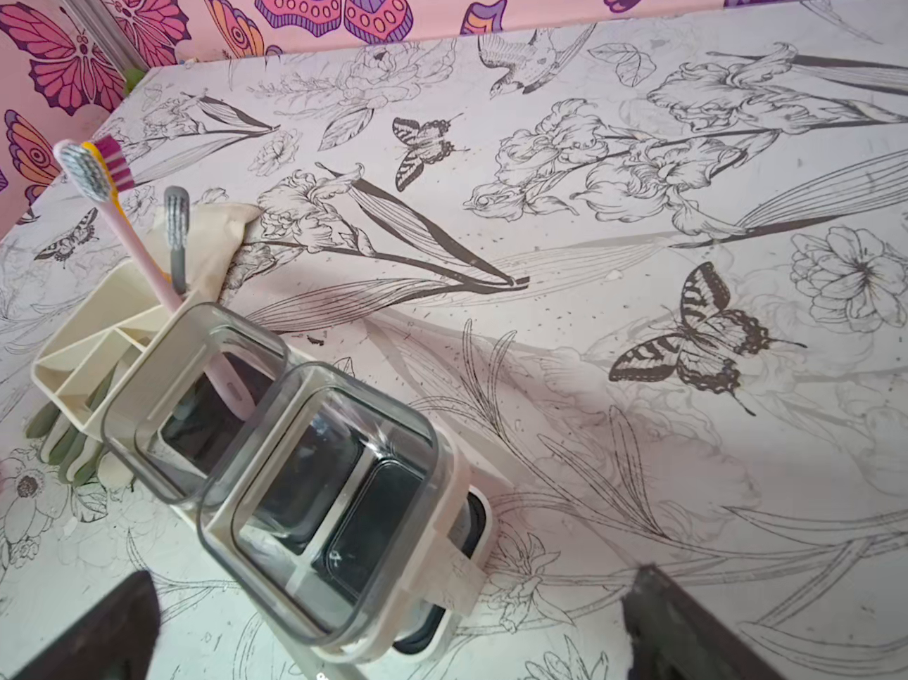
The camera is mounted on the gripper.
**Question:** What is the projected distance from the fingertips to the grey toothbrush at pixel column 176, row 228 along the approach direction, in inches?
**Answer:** 5.6 in

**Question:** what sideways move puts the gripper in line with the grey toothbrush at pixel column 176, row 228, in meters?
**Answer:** left by 0.096 m

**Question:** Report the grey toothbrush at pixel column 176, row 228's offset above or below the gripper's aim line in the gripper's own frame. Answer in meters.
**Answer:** up by 0.032 m

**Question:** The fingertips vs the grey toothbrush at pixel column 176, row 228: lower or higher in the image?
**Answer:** lower

